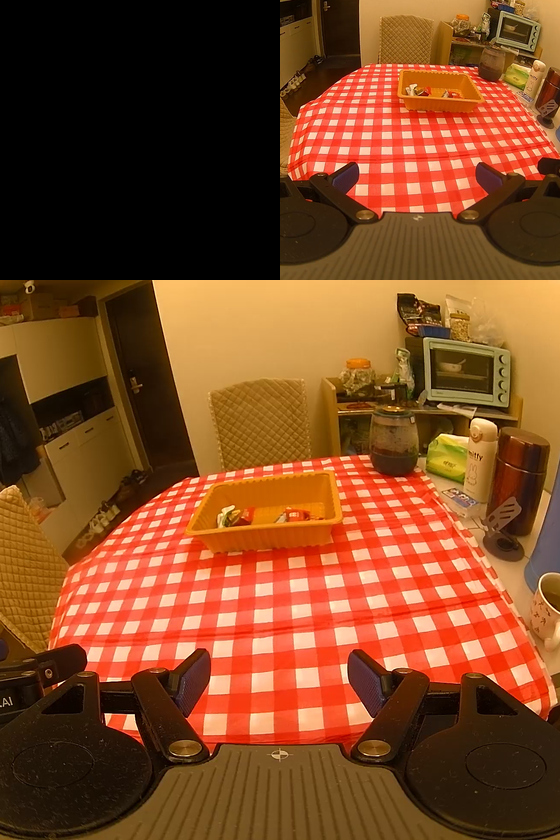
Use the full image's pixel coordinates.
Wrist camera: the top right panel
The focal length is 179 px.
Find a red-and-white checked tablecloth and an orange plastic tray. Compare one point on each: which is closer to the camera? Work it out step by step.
Red-and-white checked tablecloth: at (412, 141), depth ≈ 46.9 cm
Orange plastic tray: at (439, 107), depth ≈ 56.4 cm
Depths: 46.9 < 56.4
Closer: red-and-white checked tablecloth
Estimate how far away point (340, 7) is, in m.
2.495
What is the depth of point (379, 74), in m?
0.774
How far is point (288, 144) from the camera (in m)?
0.848
